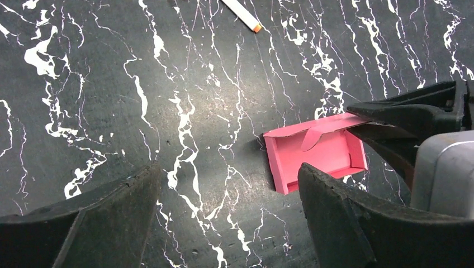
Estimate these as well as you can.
The orange-tipped marker @ 244,18 lies to the gripper's right.
Looking down the gripper's axis, the fingertips are behind the orange-tipped marker @ 244,18 by 24 cm.
